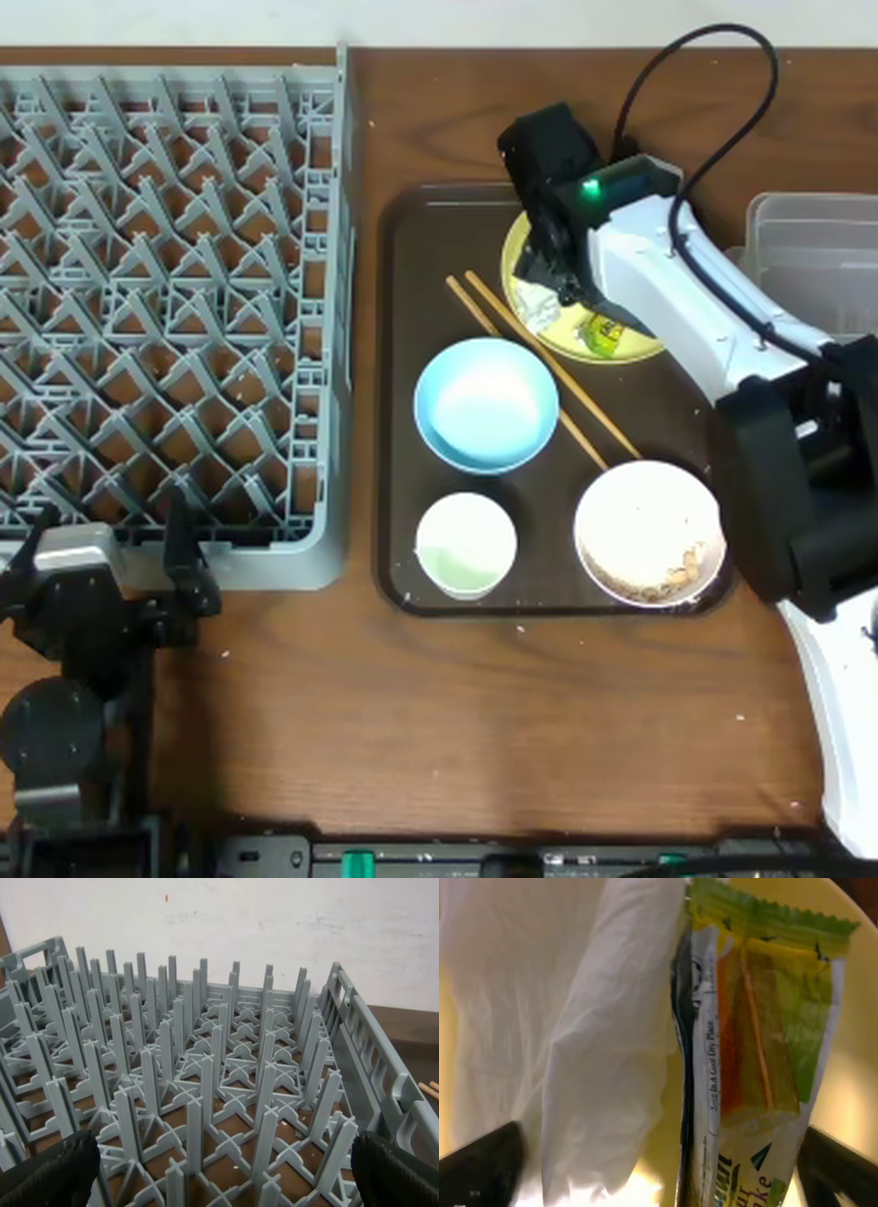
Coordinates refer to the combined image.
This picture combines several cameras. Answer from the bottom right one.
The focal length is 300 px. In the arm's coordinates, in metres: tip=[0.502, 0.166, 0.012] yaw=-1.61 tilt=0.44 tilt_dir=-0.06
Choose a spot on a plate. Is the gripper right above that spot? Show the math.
Plate: pixel (877, 1062)
Where the gripper would land: (654, 1141)
Gap right in the image ≈ 0.078 m
Gap up in the image ≈ 0.028 m
Image right, in the arm's axes = (cos(yaw), sin(yaw)) = (cos(-1.61), sin(-1.61)) = (-0.039, -0.999)
Image up, in the arm's axes = (-sin(yaw), cos(yaw)) = (0.999, -0.039)
Move = gap right × image right + gap up × image up = 0.078 × (-0.039, -0.999) + 0.028 × (0.999, -0.039) = (0.025, -0.079) m
Goal = tip + move = (0.502, 0.166) + (0.025, -0.079) = (0.527, 0.087) m
Distance to move = √(0.025² + (-0.079)²) = 0.083 m
Lined up (within 0.02 m)? 0.083 ≥ 0.02, so no
